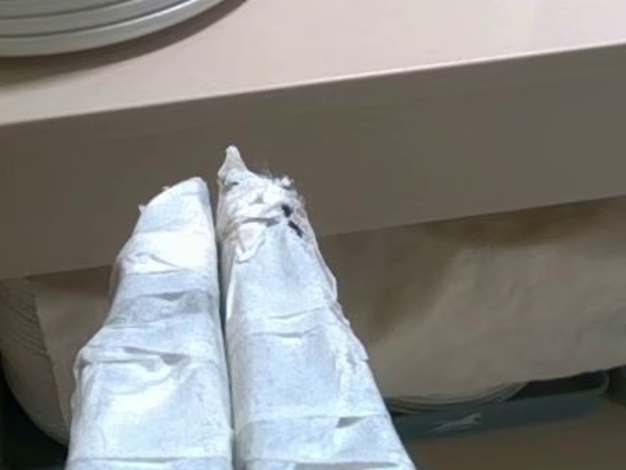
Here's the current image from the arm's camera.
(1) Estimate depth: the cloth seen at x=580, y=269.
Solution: About 66.2 centimetres.
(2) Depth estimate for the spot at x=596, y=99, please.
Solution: The spot at x=596, y=99 sits about 40.1 centimetres away.
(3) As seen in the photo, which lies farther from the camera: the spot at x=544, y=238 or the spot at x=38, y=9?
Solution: The spot at x=544, y=238 is the more distant one.
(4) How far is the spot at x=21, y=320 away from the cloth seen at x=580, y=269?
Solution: I'd say 39.2 centimetres.
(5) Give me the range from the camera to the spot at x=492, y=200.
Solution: Somewhere near 44.1 centimetres.
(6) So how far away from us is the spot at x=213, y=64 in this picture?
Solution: Roughly 35.4 centimetres.
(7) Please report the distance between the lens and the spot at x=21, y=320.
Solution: Looks like 60.2 centimetres.
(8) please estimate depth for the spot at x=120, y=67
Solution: Somewhere near 35.1 centimetres.
